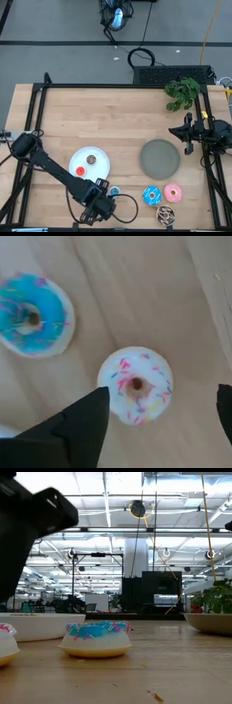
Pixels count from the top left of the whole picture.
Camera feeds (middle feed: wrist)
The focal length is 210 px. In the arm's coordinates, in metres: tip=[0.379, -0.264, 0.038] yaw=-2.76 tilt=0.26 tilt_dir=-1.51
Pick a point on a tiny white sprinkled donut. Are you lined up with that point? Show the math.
Tiny white sprinkled donut: pixel (135, 385)
Going straight down, the gripper lands at: (157, 382)
Gap right in the picture ≈ -0.012 m
Gap up in the picture ≈ -0.003 m
Picture right, in the arm's axes = (cos(yaw), sin(yaw)) = (cos(-2.76), sin(-2.76)) = (-0.928, -0.372)
Picture up, in the arm's axes = (-sin(yaw), cos(yaw)) = (0.372, -0.928)
Move = gap right × picture right + gap up × picture up = -0.012 × (-0.928, -0.372) + (-0.003) × (0.372, -0.928) = (0.010, 0.007) m
Goal = tip + move = (0.379, -0.264) + (0.010, 0.007) = (0.389, -0.257) m
Length of the move = √(0.010² + 0.007²) = 0.012 m
Lined up (within 0.02 m)? 0.012 < 0.02, so yes
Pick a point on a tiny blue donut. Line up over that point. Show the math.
Tiny blue donut: pixel (32, 315)
Going straight down, the gripper lands at: (157, 382)
Gap right in the picture ≈ -0.076 m
Gap up in the picture ≈ 0.041 m
Picture right, in the arm's axes = (cos(yaw), sin(yaw)) = (cos(-2.76), sin(-2.76)) = (-0.928, -0.372)
Picture up, in the arm's axes = (-sin(yaw), cos(yaw)) = (0.372, -0.928)
Move = gap right × picture right + gap up × picture up = -0.076 × (-0.928, -0.372) + 0.041 × (0.372, -0.928) = (0.086, -0.010) m
Goal = tip + move = (0.379, -0.264) + (0.086, -0.010) = (0.465, -0.274) m
Length of the move = √(0.086² + (-0.010)²) = 0.087 m
Lined up already (within 0.02 m)? 0.087 ≥ 0.02, so no
